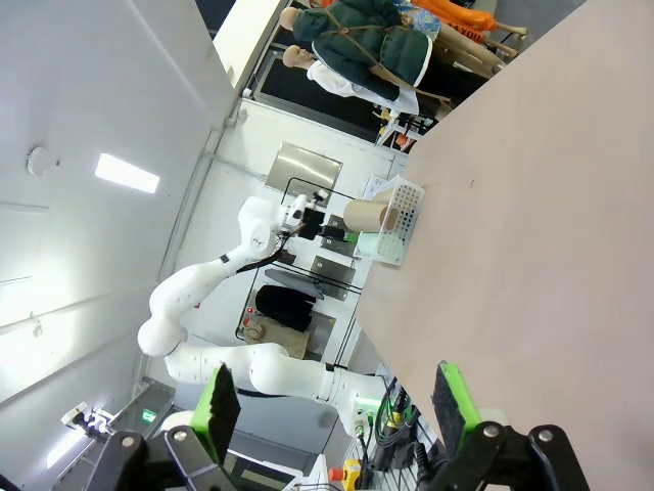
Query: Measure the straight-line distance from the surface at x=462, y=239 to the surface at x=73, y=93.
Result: Roughly 205.4cm.
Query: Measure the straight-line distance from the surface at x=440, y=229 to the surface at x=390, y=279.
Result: Roughly 25.5cm.
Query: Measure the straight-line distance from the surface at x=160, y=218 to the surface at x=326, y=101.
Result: Roughly 240.0cm.
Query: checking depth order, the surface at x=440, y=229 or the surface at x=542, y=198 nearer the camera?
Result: The surface at x=542, y=198.
